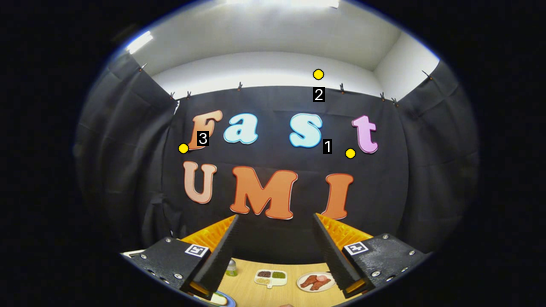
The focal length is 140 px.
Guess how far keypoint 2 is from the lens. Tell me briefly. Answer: Looks like 141.3 cm.
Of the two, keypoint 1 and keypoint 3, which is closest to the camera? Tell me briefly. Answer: It's keypoint 1.
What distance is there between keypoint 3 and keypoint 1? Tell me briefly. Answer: About 113.3 cm apart.
